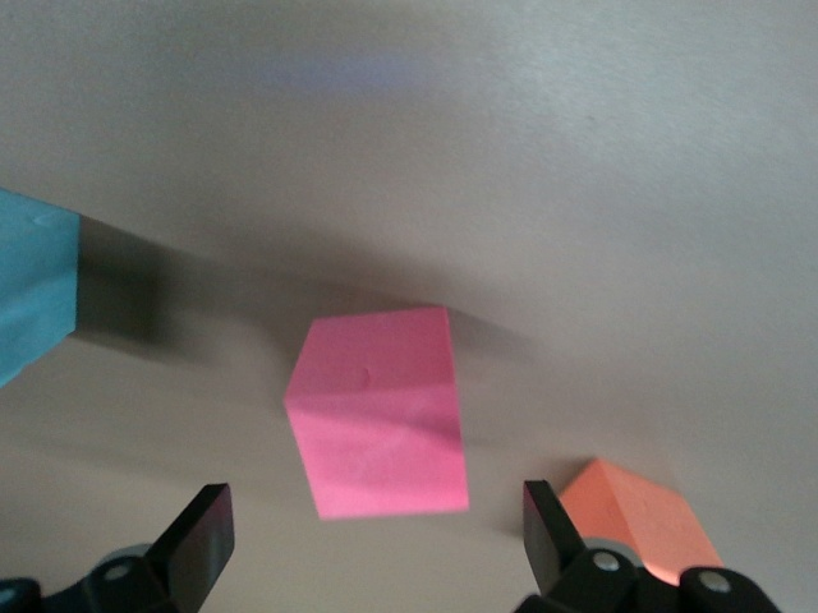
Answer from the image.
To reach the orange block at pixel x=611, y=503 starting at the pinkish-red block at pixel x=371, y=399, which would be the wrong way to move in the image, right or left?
left
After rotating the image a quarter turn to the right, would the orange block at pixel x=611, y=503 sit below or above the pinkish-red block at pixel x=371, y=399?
below
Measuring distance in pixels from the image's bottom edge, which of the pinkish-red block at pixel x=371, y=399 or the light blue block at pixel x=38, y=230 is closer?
the pinkish-red block
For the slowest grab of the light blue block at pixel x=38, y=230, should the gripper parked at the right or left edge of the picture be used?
right
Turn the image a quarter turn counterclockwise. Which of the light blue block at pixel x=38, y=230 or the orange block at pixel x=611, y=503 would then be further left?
the light blue block
